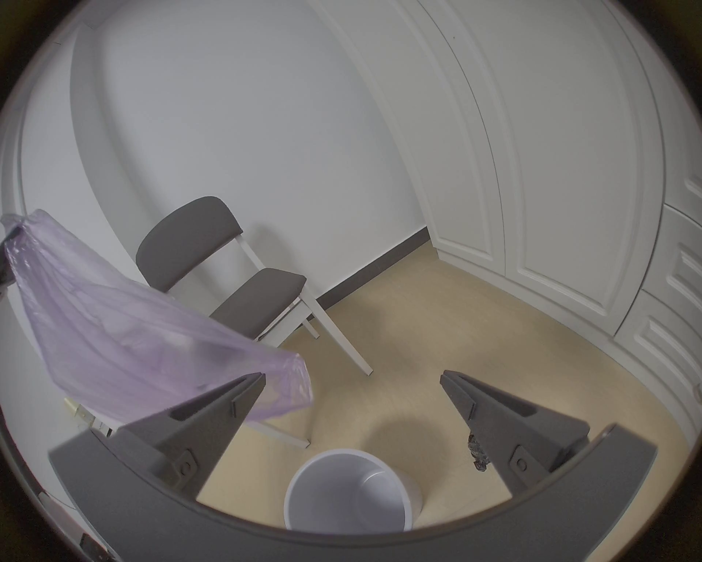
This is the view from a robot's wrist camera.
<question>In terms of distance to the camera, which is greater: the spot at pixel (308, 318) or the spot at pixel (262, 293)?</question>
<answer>the spot at pixel (308, 318)</answer>
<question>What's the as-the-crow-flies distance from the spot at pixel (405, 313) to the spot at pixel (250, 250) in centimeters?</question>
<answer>66.8 cm</answer>
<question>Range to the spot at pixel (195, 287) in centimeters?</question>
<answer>76.7 cm</answer>
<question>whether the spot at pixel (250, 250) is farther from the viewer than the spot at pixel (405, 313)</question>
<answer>no</answer>
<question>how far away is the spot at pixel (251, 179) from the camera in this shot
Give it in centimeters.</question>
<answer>69.8 cm</answer>
